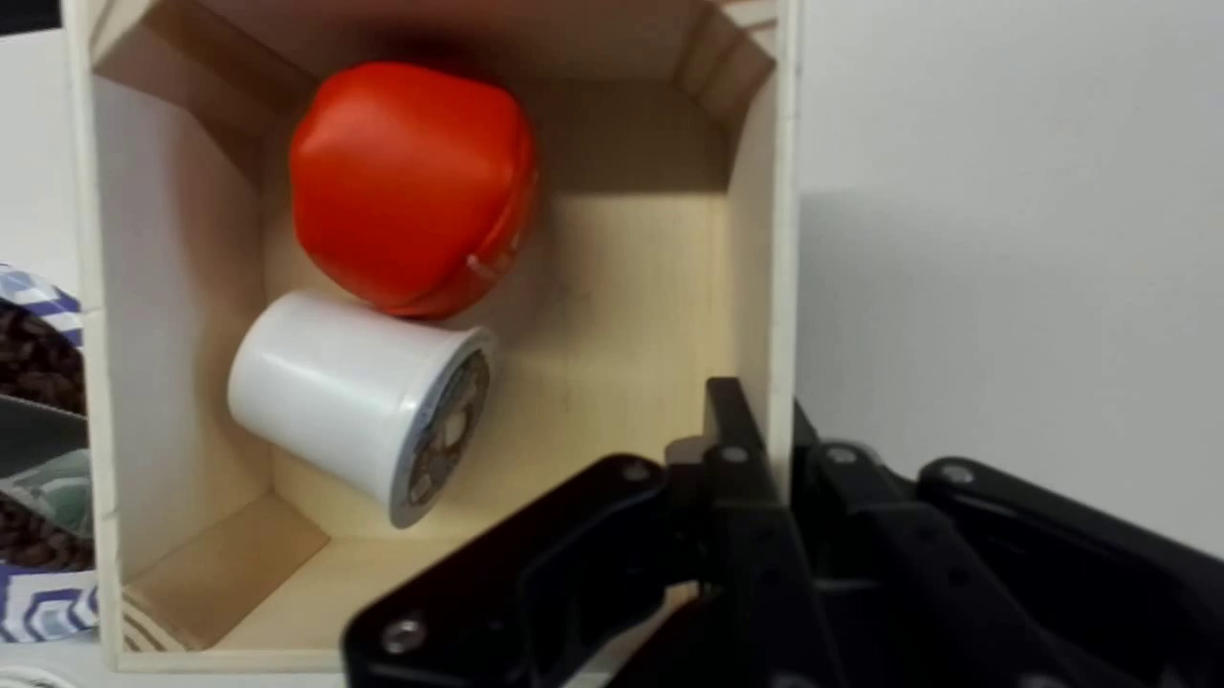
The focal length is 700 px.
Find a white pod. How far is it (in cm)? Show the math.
Pixel: (335, 382)
Endpoints: (259, 318), (467, 444)
Span in pixels = √((467 − 259)² + (444 − 318)²) = 243 px
True span ≈ 5.7 cm
Depth = focal length × true span ÷ span in pixels = 700 × 5.7 ÷ 243 = 16.4 cm
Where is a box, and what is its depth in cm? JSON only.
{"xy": [650, 305], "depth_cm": 19.0}
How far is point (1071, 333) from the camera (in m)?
0.235
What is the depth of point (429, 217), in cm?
14.4
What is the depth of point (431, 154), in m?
0.143
